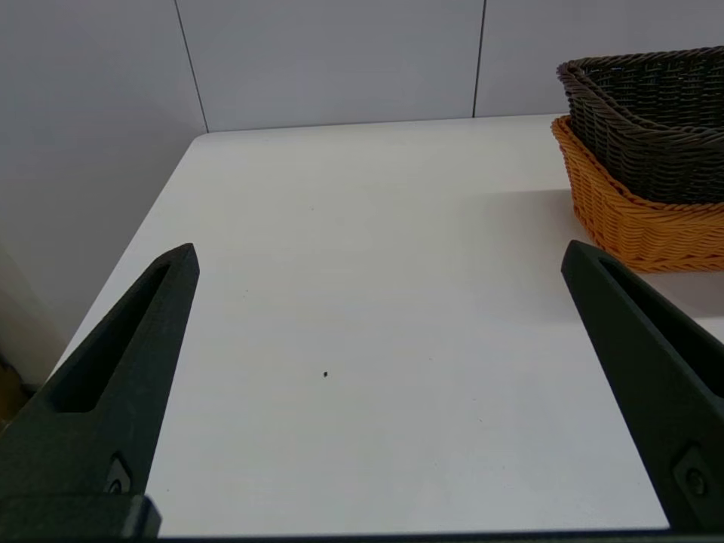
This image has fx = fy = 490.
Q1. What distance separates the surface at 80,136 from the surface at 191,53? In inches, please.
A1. 8.4 inches

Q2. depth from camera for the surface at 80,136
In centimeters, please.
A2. 68.9 centimeters

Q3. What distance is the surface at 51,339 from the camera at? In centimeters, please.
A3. 95.8 centimeters

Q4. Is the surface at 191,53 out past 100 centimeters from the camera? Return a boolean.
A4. false

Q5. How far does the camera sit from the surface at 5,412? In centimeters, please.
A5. 100.8 centimeters

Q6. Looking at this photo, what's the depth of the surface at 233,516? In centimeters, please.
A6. 28.5 centimeters

